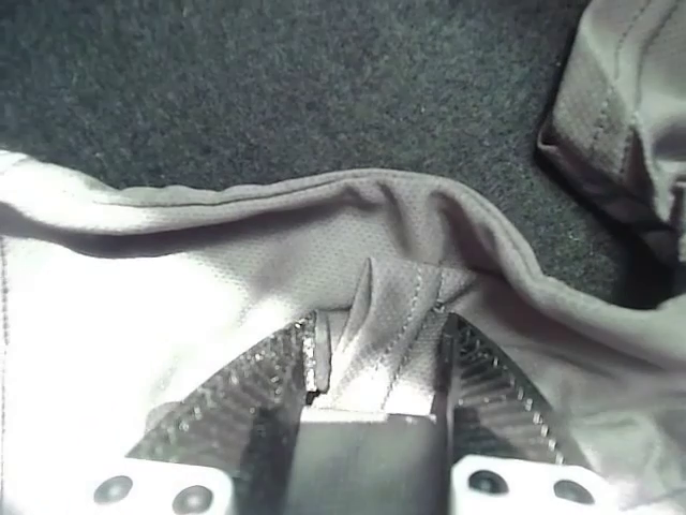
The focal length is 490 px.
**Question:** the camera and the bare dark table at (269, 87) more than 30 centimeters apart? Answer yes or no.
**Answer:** no

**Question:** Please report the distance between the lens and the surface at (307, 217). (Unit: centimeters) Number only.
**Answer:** 14.3

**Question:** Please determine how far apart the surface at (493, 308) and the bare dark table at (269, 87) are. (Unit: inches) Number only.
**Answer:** 3.5

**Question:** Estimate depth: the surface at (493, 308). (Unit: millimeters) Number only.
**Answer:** 139

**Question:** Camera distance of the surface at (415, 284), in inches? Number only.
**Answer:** 5.5

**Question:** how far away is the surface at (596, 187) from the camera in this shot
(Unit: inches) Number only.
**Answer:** 5.4

